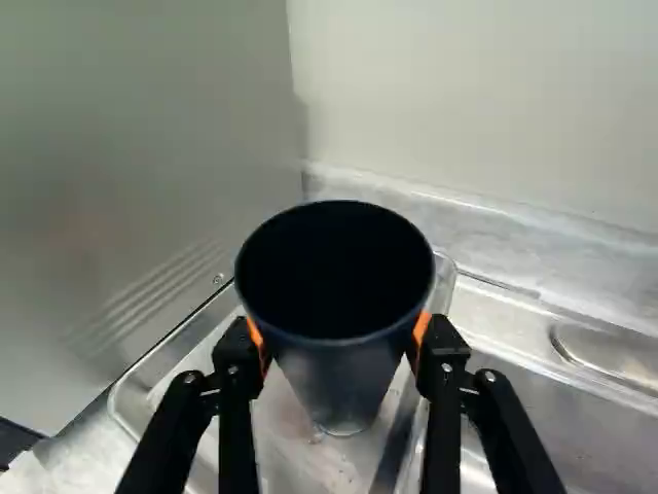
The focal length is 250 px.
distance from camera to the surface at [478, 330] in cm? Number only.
29
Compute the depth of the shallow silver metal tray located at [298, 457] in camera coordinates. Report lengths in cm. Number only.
20
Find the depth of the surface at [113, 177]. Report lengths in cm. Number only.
16
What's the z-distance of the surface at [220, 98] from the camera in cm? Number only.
21
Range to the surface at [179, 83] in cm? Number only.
17
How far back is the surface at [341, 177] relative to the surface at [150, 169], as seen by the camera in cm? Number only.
20
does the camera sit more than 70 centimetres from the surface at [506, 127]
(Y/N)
N
